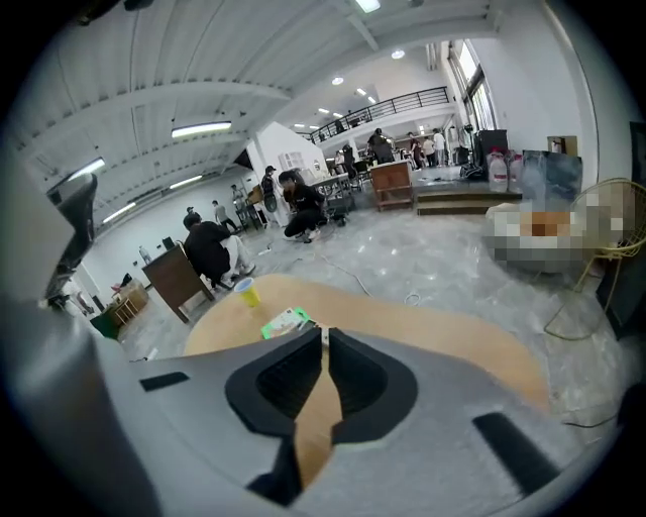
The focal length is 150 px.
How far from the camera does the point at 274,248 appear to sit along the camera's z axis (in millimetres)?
2459

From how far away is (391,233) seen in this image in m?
1.68

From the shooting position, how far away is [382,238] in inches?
65.07

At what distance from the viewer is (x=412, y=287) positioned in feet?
3.01

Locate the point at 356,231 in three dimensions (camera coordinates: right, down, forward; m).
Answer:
(0.441, -0.293, 2.037)

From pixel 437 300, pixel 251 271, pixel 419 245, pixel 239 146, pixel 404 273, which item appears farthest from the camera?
pixel 239 146

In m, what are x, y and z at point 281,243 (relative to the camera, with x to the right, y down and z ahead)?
(-0.764, -0.160, 2.574)

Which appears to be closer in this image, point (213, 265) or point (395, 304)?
point (395, 304)

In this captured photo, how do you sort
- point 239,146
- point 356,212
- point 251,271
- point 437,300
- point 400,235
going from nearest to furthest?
point 437,300 → point 400,235 → point 251,271 → point 356,212 → point 239,146

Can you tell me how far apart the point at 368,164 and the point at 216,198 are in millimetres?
5317

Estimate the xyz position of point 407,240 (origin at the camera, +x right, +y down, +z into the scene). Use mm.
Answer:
(849, -125, 1439)

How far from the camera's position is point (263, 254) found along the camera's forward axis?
2.35 meters

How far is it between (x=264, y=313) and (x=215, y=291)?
1831 mm

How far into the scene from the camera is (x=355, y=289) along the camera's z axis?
1.09 meters

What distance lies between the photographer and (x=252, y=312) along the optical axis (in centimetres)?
47.1

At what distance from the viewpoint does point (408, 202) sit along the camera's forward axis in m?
2.26

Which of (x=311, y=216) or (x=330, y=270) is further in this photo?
(x=311, y=216)

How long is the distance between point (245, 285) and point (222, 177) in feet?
20.95

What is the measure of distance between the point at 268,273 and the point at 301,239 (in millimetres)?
875

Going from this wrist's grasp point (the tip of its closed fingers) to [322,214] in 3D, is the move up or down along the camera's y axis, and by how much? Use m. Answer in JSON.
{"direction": "up", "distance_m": 0.688}

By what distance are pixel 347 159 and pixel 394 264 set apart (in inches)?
116.26

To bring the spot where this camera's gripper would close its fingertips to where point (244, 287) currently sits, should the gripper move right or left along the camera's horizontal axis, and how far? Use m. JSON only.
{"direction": "left", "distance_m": 0.265}

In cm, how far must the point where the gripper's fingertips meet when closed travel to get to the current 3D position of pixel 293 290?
43.9

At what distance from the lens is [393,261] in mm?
1232

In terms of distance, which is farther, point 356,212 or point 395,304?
point 356,212

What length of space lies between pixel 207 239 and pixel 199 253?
18.4 centimetres

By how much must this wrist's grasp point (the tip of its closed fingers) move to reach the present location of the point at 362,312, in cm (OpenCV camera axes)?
(10.0, 9.3, 24.3)
